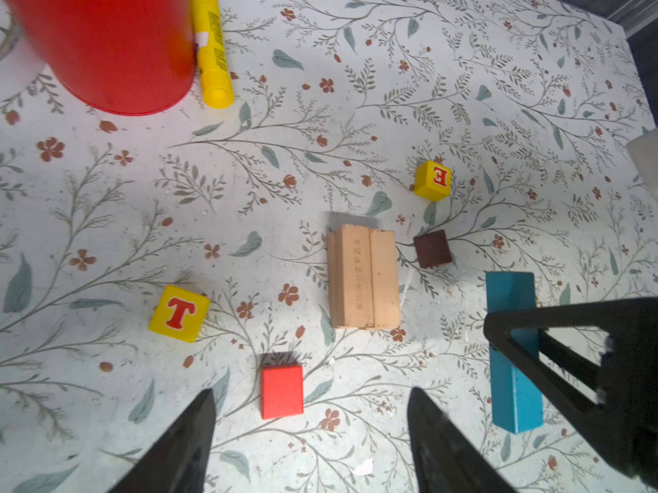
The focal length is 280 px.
To grasp the red cube, the jaws have to slide left.
Along where the gripper points, the separation between its tips and the red cube is 3 inches.
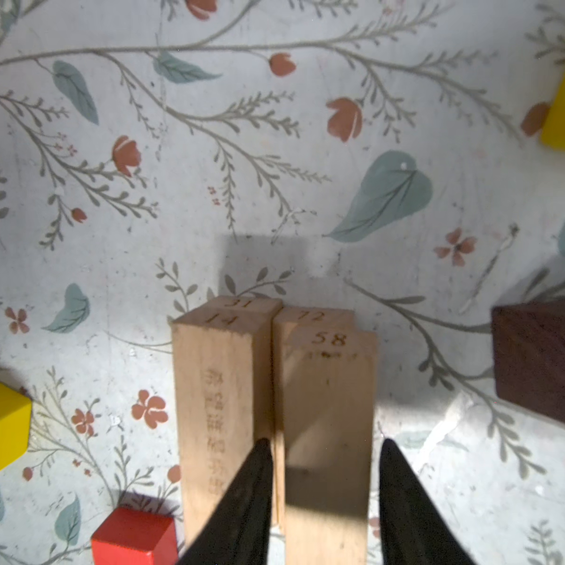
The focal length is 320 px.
To grasp the tan planks at (227, 391), the jaws have to slide left.
